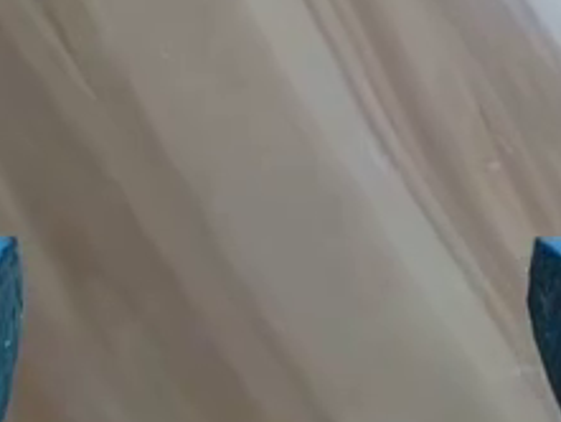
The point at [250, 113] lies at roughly 20 cm from the camera.
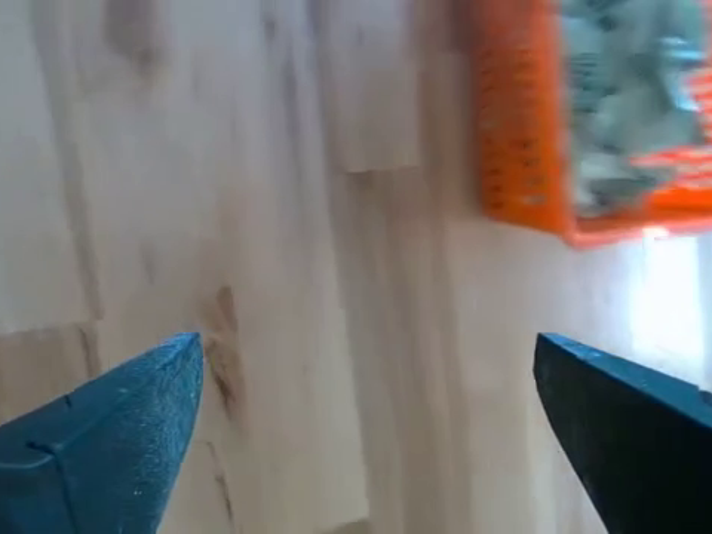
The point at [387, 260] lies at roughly 21 cm from the camera.
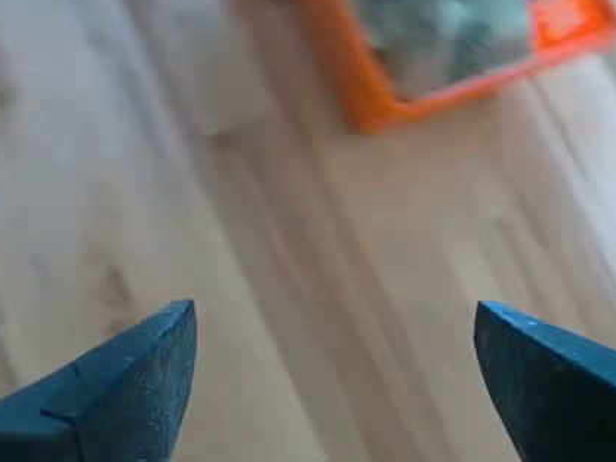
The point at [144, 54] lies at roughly 21 cm from the camera.
